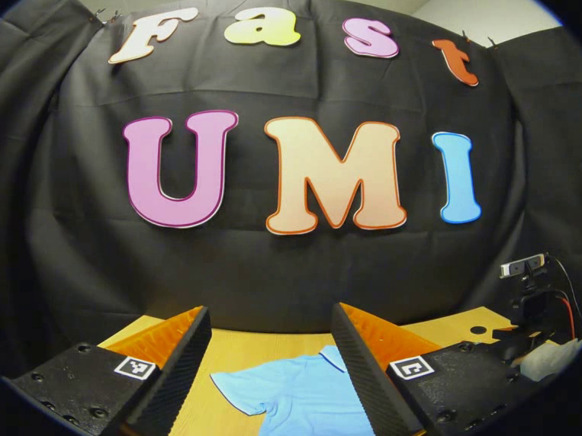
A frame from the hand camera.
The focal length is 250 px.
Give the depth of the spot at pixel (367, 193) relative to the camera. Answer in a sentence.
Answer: I'd estimate 55.0 cm.
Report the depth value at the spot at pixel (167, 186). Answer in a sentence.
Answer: The depth is 53.0 cm.
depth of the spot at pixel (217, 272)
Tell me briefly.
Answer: About 55.0 cm.
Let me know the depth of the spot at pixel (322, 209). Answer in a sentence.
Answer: That's 54.4 cm.
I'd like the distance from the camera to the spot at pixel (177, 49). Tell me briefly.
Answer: Maybe 53.2 cm.
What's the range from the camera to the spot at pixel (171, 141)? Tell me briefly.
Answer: Somewhere near 52.4 cm.
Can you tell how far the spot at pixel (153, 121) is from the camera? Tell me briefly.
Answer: Depth: 50.9 cm.
